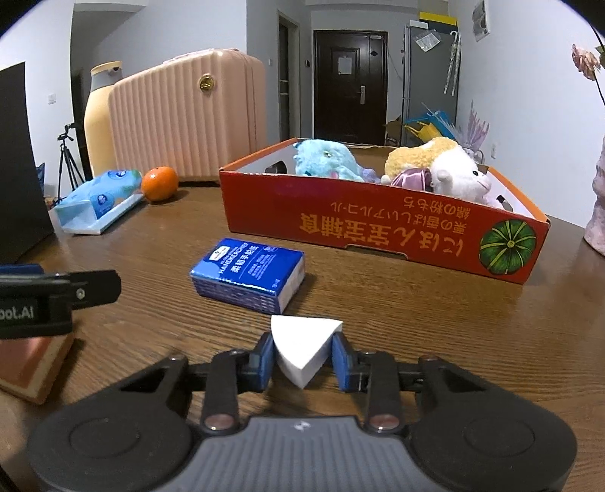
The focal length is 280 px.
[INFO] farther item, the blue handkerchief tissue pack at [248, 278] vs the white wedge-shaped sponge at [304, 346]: the blue handkerchief tissue pack
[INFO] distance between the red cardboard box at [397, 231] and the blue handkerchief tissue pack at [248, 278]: 0.136 m
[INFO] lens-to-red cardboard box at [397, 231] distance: 0.239 m
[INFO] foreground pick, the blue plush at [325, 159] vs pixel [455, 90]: the blue plush at [325, 159]
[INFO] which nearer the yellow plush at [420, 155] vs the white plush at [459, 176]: the white plush
